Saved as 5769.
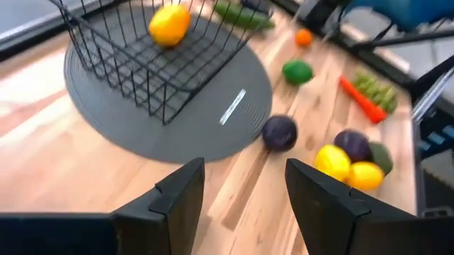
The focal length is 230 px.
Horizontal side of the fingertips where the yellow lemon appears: right
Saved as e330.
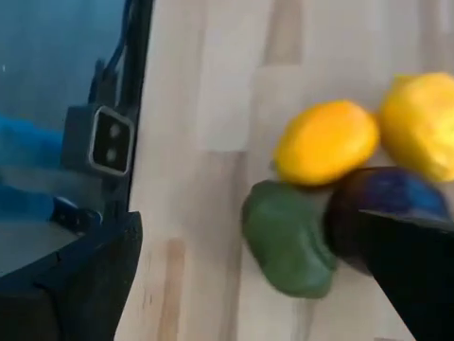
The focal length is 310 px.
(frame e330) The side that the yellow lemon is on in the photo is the right.
